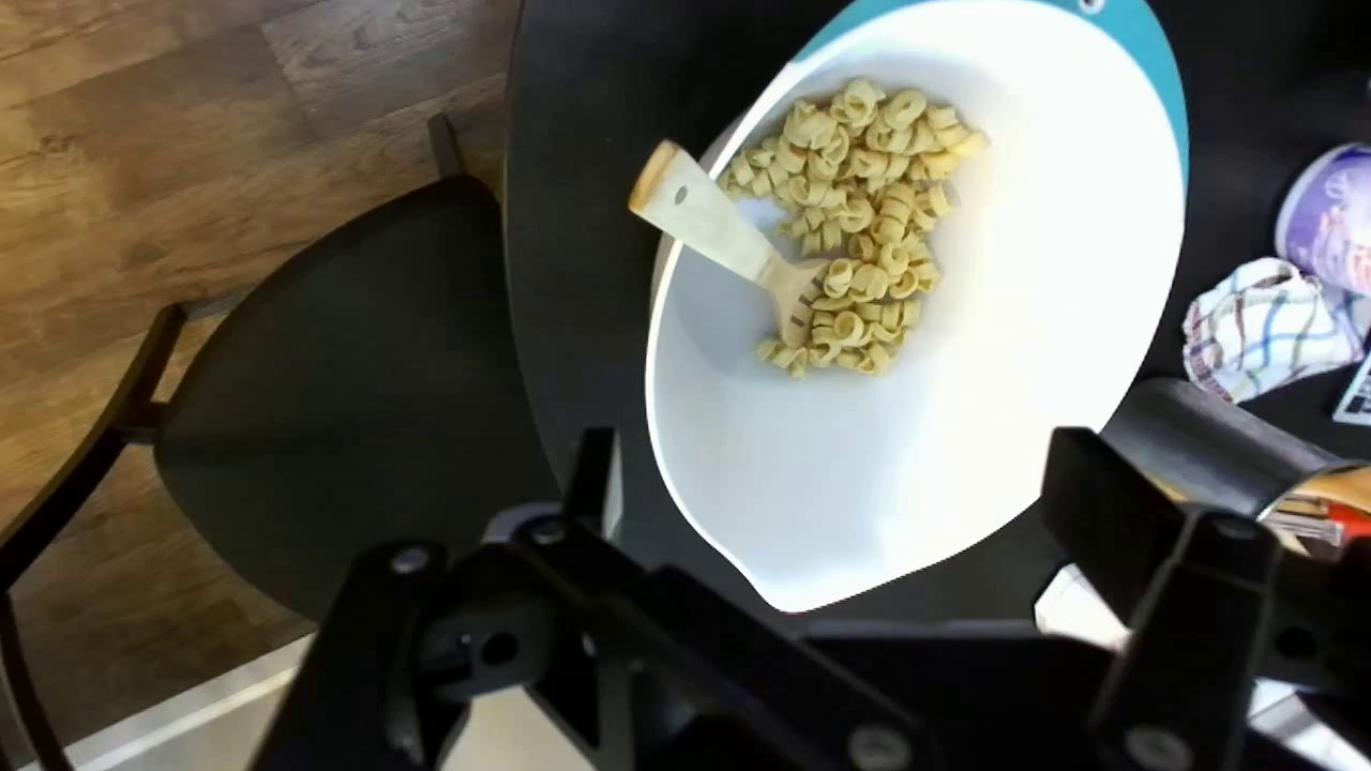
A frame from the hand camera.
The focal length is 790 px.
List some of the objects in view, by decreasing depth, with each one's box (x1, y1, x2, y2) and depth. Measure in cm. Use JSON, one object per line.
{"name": "black chair", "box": [0, 116, 557, 771], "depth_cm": 73.9}
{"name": "checkered cloth", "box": [1182, 258, 1371, 403], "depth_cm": 64.4}
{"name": "dark metal cylinder", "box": [1102, 378, 1365, 517], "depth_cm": 58.0}
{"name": "pasta", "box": [720, 78, 989, 378], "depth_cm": 46.4}
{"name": "white bowl", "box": [646, 0, 1188, 611], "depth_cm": 44.2}
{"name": "wooden spoon", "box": [629, 140, 829, 348], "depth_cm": 25.8}

